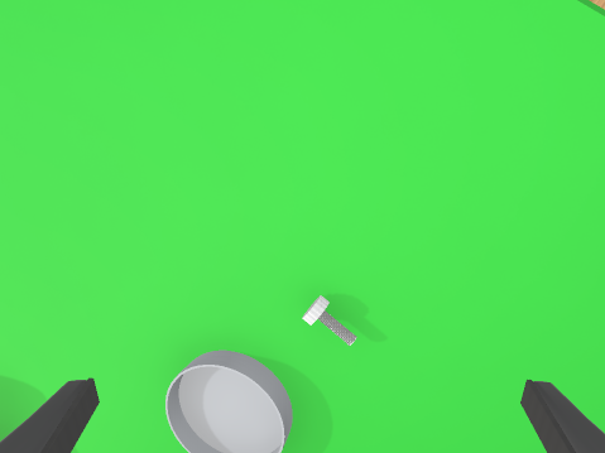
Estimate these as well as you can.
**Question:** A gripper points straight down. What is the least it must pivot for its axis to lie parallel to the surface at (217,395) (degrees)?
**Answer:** 90

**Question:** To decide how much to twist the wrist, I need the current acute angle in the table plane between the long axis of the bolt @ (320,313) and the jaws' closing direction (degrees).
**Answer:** 36

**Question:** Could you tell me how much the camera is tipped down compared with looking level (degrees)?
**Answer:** 66

